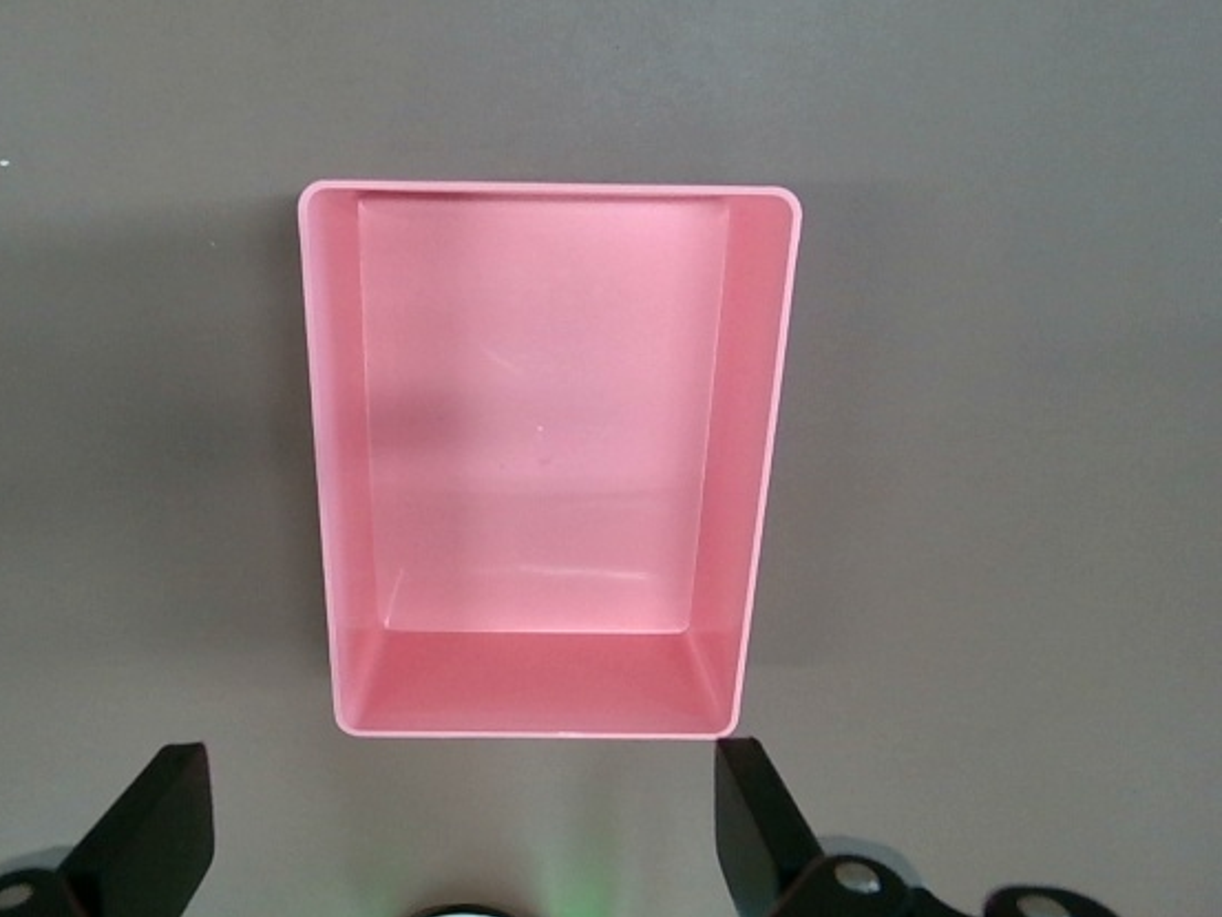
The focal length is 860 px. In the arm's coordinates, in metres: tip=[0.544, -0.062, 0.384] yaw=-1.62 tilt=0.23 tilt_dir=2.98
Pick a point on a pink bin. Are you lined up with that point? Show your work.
Pink bin: at (546, 361)
Spot straight below the gripper: (510, 330)
Offset right in the image ≈ 0.022 m
Offset up in the image ≈ -0.020 m
Image right, in the arm's axes = (cos(yaw), sin(yaw)) = (cos(-1.62), sin(-1.62)) = (-0.049, -0.999)
Image up, in the arm's axes = (-sin(yaw), cos(yaw)) = (0.999, -0.049)
Move = offset right * image right + offset up * image up = 0.022 * (-0.049, -0.999) + (-0.020) * (0.999, -0.049) = (-0.021, -0.021) m
New position = tip + move = (0.544, -0.062) + (-0.021, -0.021) = (0.523, -0.083) m
Length of the move = sqrt((-0.021)^2 + (-0.021)^2) = 0.030 m
Lined up (within 0.02 m)? 0.030 >= 0.02, so no
